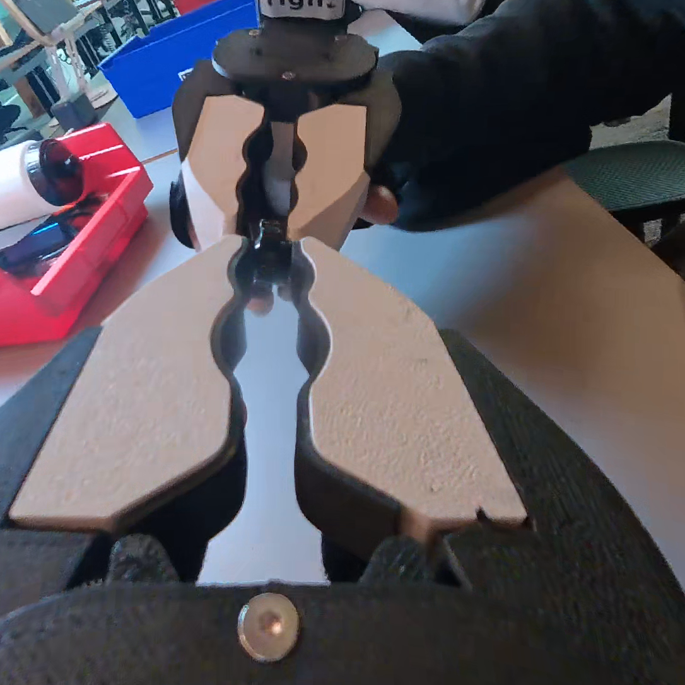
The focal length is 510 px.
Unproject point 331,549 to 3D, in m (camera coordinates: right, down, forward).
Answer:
(-0.008, 0.085, 0.227)

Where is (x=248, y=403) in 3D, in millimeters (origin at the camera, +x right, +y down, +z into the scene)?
(-57, 34, 295)

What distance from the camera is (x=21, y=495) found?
0.063 metres

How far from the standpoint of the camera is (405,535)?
6.9 centimetres

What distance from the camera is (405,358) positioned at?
92 millimetres

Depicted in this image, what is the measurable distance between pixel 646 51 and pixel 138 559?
0.407m

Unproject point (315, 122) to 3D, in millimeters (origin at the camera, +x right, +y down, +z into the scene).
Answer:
(-12, -87, 190)

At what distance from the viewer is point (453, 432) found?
8.0 centimetres

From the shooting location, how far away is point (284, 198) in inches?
8.89

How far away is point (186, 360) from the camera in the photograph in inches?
3.36

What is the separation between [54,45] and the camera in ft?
2.866

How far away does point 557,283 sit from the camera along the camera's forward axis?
11.70 inches

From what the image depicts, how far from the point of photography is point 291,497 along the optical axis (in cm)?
24.9
